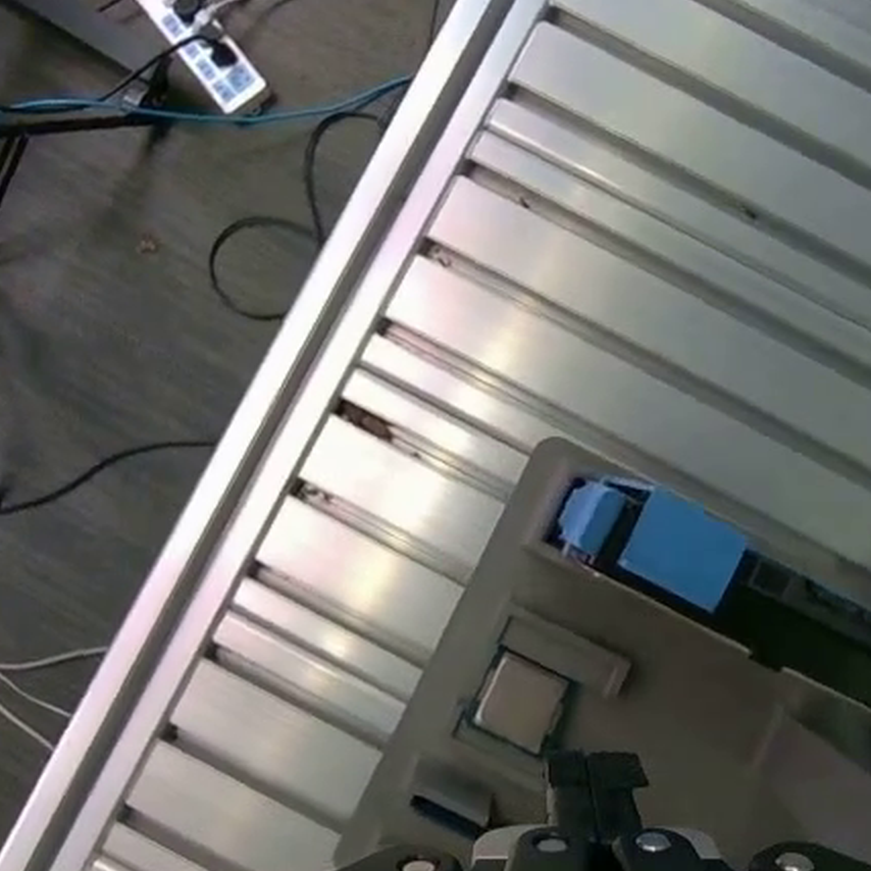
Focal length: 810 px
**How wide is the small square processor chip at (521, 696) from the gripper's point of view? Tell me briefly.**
The small square processor chip at (521, 696): about 3cm.

